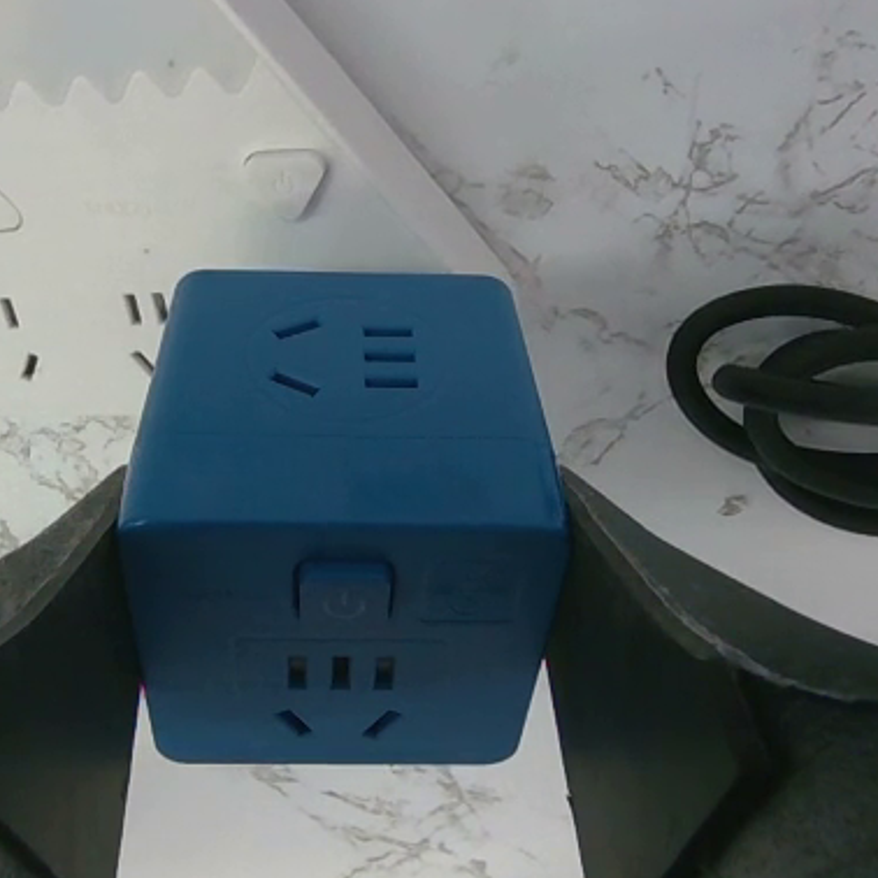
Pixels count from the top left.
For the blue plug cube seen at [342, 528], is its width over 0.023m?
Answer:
Yes
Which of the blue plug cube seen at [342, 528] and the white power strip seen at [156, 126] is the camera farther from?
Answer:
The white power strip
